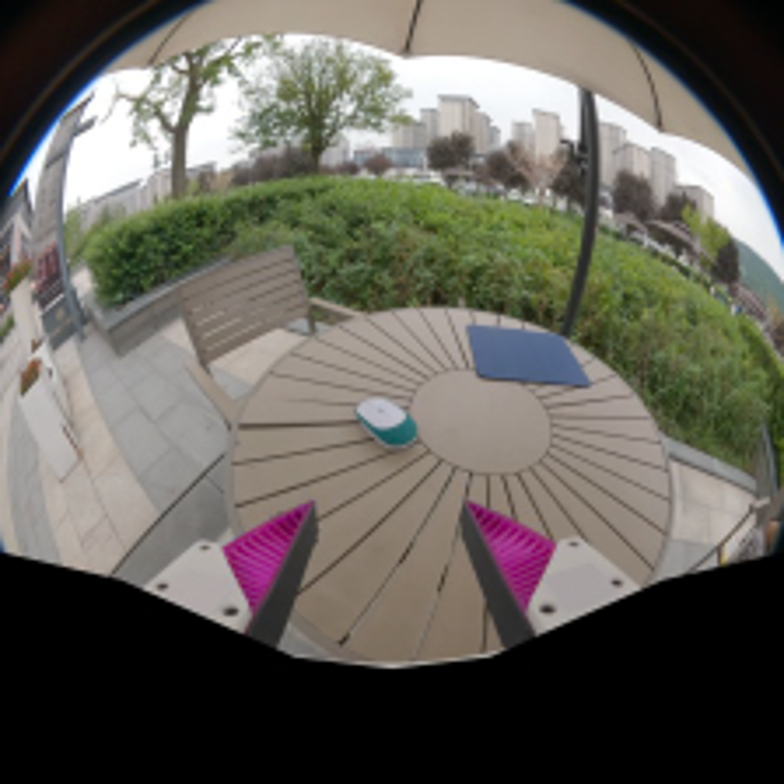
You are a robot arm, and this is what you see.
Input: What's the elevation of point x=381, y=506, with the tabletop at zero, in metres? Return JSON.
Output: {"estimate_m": 0.000}
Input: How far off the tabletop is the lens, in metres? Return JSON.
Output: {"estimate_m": 0.324}
